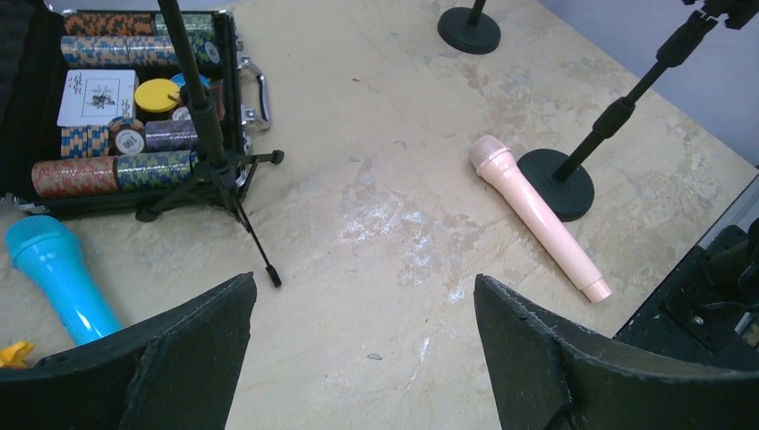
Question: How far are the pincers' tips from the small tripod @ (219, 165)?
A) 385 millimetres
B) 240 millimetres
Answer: B)

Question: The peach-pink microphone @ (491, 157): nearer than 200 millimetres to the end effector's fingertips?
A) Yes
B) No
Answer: B)

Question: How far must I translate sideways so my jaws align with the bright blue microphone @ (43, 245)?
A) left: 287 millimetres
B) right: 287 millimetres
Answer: A)

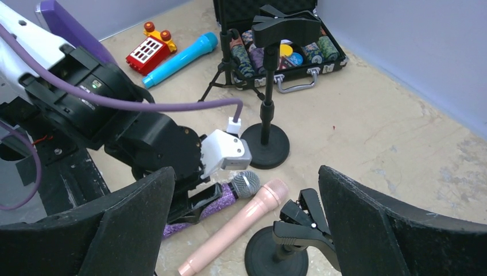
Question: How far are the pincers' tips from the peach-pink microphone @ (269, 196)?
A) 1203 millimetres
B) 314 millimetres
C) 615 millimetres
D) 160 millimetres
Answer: B)

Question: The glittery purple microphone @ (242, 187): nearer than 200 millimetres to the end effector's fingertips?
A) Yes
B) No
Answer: B)

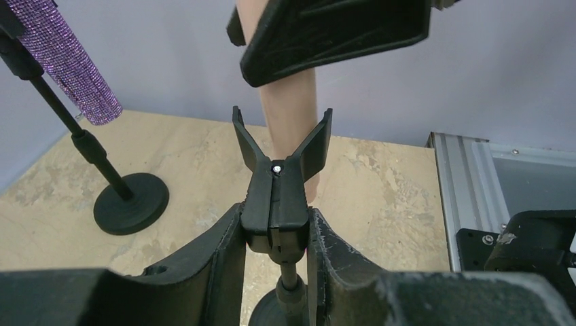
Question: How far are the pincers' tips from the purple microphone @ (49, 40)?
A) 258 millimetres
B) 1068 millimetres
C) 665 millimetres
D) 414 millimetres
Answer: A)

